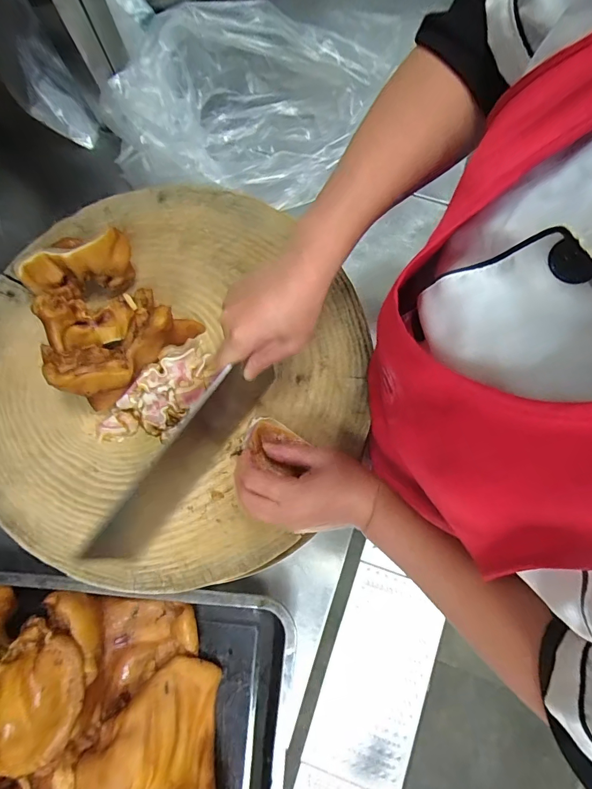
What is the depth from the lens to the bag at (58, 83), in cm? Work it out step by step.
Opposite edges: (18, 40), (93, 149)
True size parallel to the image plane ~ 18.8 cm
Size in the image = sqrt((93 - 18)**2 + (149 - 40)**2) = 132 px
Focal length ~ 400 px
Depth = focal length * true size / size in the image = 400 * 18.8 / 132 = 57.0 cm
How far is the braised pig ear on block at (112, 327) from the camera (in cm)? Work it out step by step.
Opposite edges: (22, 261), (127, 389)
True size parallel to the image plane ~ 17.9 cm
Size in the image = sqrt((127 - 22)**2 + (389 - 261)**2) = 166 px
Depth = focal length * true size / size in the image = 400 * 17.9 / 166 = 43.1 cm
